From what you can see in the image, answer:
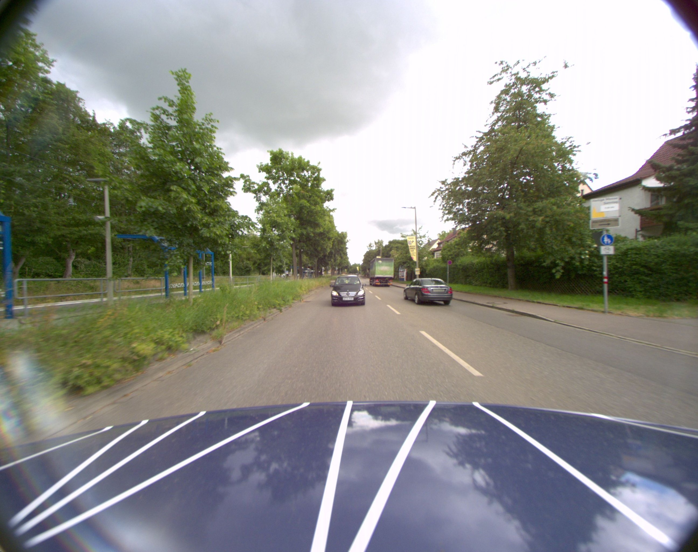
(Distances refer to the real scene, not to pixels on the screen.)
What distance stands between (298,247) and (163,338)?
76.6ft

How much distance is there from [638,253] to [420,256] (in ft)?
100

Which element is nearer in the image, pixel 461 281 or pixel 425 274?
pixel 461 281

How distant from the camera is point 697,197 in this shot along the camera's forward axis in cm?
1016

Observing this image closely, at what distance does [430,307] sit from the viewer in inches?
487

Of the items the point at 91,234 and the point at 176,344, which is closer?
the point at 176,344

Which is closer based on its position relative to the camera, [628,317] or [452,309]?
[628,317]

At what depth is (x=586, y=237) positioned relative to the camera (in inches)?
490

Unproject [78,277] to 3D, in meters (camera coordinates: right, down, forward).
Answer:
(-20.01, -0.10, 18.03)

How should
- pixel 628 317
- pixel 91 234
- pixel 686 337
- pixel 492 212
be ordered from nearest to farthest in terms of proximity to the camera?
1. pixel 686 337
2. pixel 628 317
3. pixel 492 212
4. pixel 91 234

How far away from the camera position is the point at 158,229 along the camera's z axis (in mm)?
6843

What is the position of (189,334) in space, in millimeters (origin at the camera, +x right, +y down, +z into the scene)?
(-3549, 1235, 5400)

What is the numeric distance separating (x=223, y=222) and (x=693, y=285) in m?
17.5

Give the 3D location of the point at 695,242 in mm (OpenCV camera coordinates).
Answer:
(12645, -1340, 8974)

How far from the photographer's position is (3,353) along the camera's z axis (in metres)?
3.74

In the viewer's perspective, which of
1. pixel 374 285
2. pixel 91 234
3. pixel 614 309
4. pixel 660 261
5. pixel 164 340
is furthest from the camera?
pixel 374 285

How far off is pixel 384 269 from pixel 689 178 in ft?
80.8

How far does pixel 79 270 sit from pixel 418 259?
3962 cm

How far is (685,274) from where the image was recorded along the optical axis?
9.72 meters

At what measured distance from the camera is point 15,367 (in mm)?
3280

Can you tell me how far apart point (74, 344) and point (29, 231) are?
18.9 metres

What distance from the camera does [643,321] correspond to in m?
7.90

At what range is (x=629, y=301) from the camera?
10219mm
